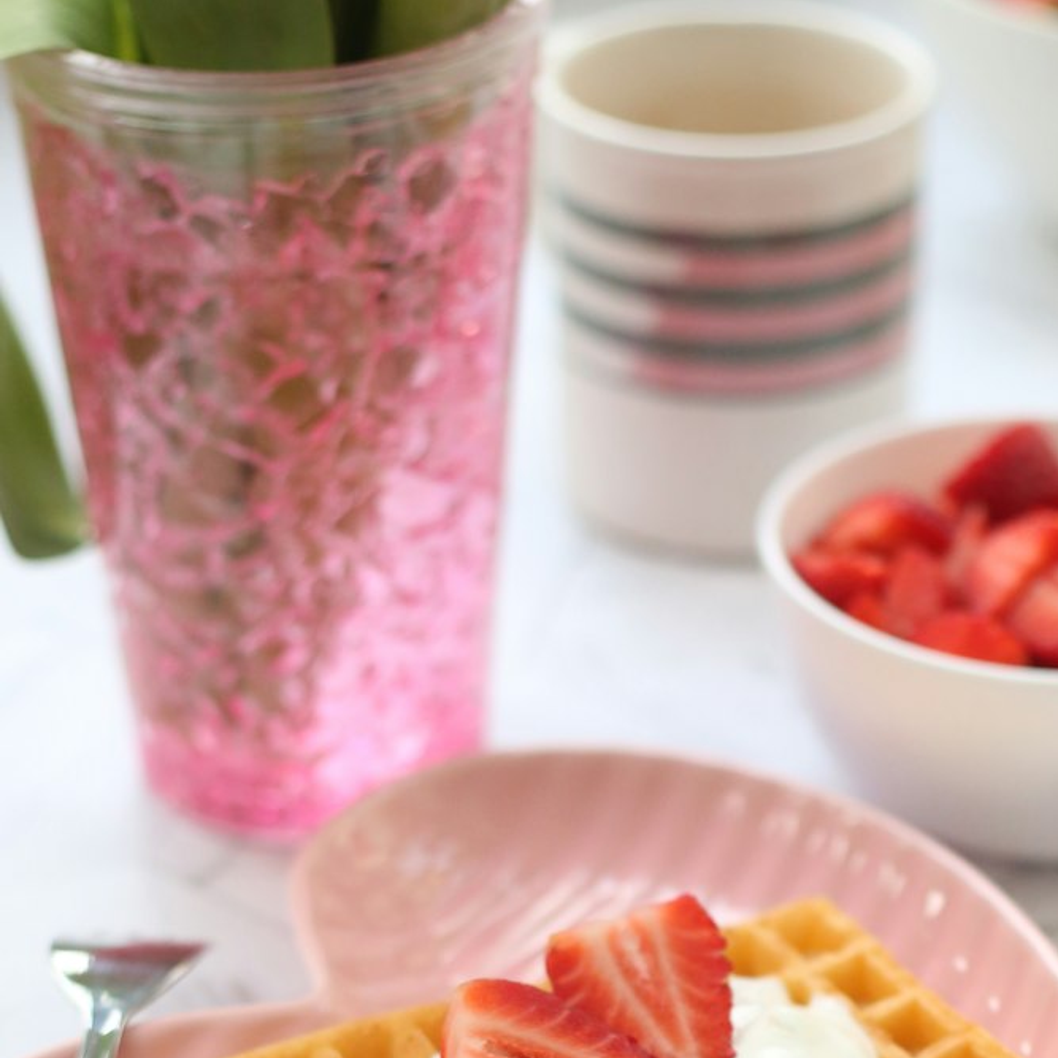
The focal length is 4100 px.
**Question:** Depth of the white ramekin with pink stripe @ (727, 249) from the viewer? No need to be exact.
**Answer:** 0.80 m

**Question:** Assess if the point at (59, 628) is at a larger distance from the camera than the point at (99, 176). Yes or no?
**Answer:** yes

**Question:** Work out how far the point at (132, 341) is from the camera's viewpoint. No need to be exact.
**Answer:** 0.68 m

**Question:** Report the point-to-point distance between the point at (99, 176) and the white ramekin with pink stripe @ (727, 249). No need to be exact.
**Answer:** 0.17 m

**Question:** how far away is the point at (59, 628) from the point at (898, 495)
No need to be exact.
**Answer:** 0.18 m

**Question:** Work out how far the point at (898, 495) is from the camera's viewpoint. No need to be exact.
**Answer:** 0.76 m

